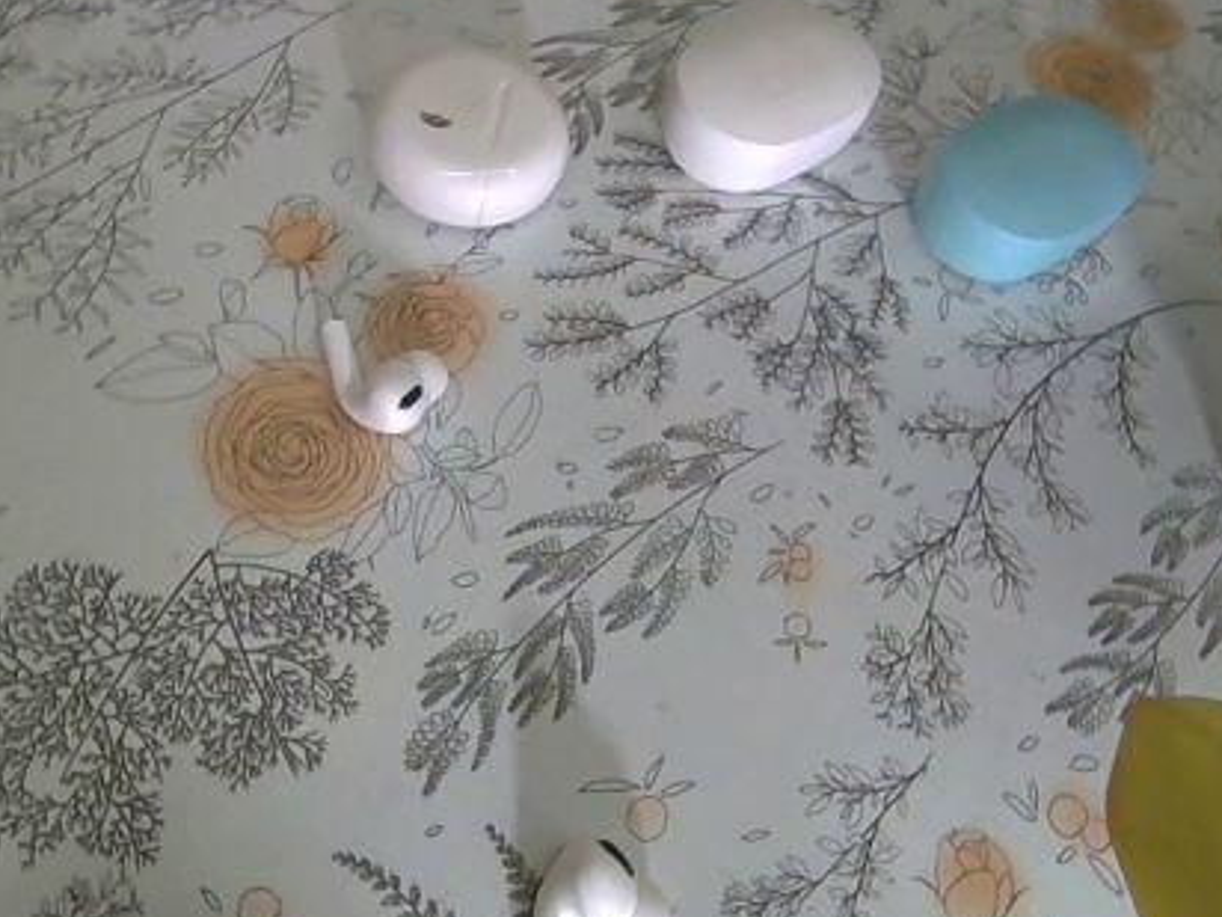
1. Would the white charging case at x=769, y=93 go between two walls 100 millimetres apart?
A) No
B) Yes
B)
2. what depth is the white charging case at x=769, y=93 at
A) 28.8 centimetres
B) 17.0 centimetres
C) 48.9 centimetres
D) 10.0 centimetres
A)
